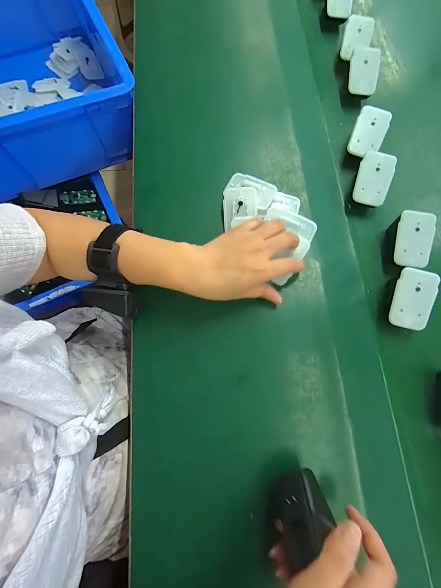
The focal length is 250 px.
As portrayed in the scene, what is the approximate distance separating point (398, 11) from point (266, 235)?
1.518 metres

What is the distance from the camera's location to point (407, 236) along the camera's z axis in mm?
316

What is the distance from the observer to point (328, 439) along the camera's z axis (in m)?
0.284

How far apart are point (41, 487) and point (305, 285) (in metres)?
0.322

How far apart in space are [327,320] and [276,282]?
0.256 feet

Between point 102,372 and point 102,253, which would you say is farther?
point 102,372

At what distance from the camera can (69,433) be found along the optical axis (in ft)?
0.698

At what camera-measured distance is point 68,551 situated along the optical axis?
0.208 m

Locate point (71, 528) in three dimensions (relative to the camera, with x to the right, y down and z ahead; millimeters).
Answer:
(-123, 194, 211)

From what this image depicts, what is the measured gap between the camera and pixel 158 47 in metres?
0.422

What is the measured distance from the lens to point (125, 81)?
39.0 centimetres

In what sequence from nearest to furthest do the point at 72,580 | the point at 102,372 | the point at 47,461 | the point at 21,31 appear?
the point at 47,461
the point at 72,580
the point at 102,372
the point at 21,31

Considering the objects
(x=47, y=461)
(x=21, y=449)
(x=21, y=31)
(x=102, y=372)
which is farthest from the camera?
(x=21, y=31)

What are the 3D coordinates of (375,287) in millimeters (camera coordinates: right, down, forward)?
(205, -8, 337)

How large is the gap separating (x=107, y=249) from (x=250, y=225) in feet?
0.513

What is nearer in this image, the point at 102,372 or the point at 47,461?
the point at 47,461

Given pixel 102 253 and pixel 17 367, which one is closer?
pixel 17 367

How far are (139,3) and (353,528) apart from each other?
76.6 cm

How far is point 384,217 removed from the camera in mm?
358

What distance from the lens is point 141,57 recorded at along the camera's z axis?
1.348 feet

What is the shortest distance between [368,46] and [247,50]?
18.5cm

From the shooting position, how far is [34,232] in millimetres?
257

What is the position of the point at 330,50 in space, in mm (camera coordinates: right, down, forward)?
(188, -416, 434)
